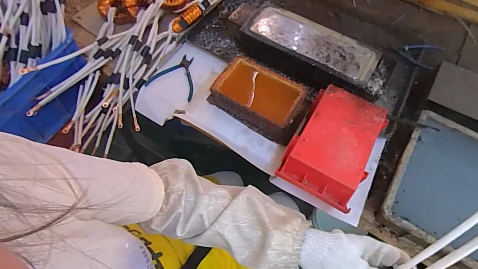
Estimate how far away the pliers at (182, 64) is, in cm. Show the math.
Edge pixels: (144, 84), (193, 84)
True span across the line of sight ≈ 13.0 cm
Span in the image = 193 − 144 = 49 px
Focal length ≈ 290 px
Depth = focal length × true span ÷ span in the image = 290 × 13.0 ÷ 49 = 76.9 cm
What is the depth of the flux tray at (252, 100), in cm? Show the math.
Edge pixels: (220, 73), (300, 123)
True span across the line of sight ≈ 22.9 cm
Span in the image = √((300 − 220)² + (123 − 73)²) = 94 px
Depth = focal length × true span ÷ span in the image = 290 × 22.9 ÷ 94 = 70.6 cm
